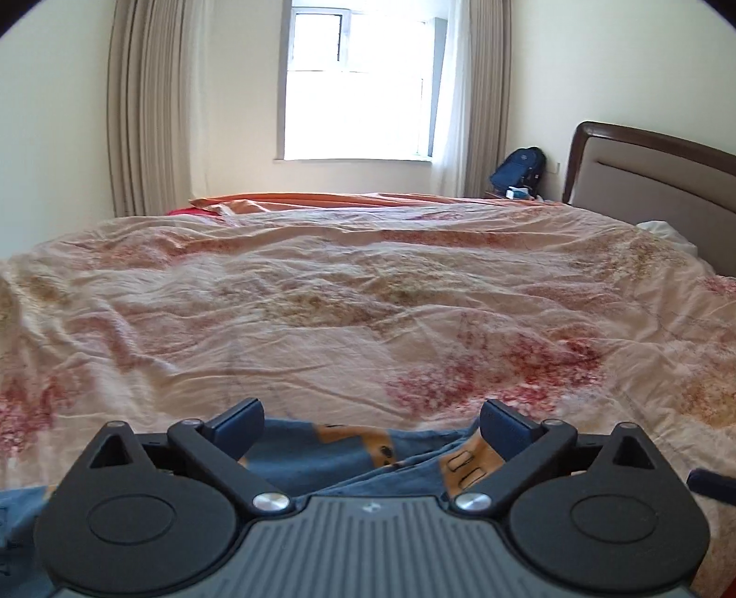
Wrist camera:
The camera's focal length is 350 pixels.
By my estimate, the spot at (372, 158) is 259 centimeters from the camera.
By my estimate, the spot at (266, 168) is 241 centimeters from the camera.
By my estimate, the spot at (161, 161) is 202 centimeters from the camera.
By my estimate, the spot at (178, 151) is 203 centimeters from the camera.
By my estimate, the spot at (331, 118) is 293 centimeters from the camera.
By my estimate, the spot at (553, 355) is 31 centimeters from the camera.
The camera is separated from the spot at (418, 242) by 58 centimeters.
